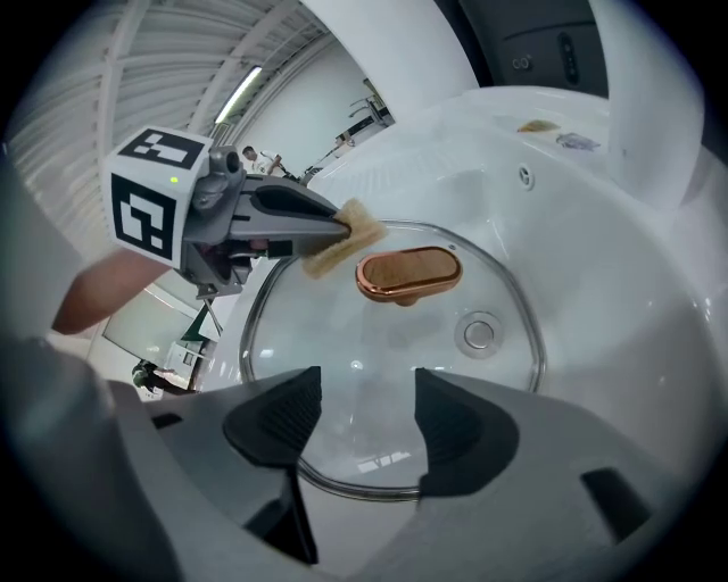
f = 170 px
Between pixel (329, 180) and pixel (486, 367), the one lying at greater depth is pixel (329, 180).
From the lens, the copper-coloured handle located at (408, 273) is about 11 centimetres away.
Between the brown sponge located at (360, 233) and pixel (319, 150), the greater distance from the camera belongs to pixel (319, 150).
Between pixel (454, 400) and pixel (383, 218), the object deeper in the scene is pixel (383, 218).
